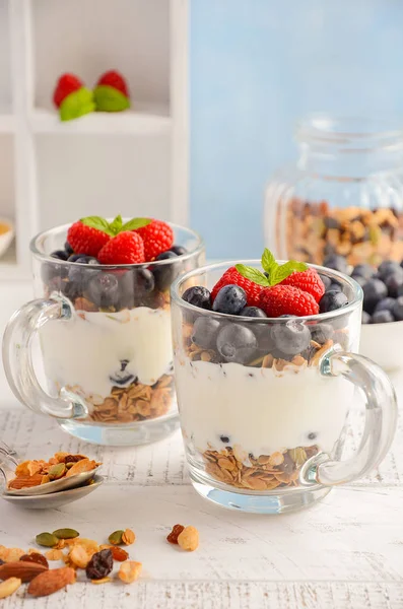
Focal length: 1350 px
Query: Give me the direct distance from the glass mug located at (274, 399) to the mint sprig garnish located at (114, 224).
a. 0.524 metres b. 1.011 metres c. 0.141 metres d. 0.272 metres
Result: c
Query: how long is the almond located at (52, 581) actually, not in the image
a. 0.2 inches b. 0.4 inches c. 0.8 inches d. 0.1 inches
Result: c
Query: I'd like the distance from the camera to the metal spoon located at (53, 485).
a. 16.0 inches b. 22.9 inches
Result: b
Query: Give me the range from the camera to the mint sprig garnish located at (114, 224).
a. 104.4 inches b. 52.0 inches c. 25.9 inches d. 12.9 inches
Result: c
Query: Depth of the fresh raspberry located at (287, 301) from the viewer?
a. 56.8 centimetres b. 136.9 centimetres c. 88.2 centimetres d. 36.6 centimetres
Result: a
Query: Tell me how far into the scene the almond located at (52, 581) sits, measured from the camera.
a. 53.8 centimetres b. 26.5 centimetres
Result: a
